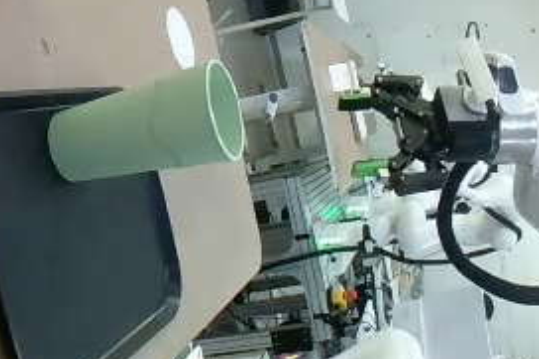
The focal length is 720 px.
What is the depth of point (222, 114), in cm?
62.6
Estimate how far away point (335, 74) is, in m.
2.55
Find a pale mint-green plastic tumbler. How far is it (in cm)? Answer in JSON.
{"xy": [181, 119], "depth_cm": 56.2}
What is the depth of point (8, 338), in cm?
51.8
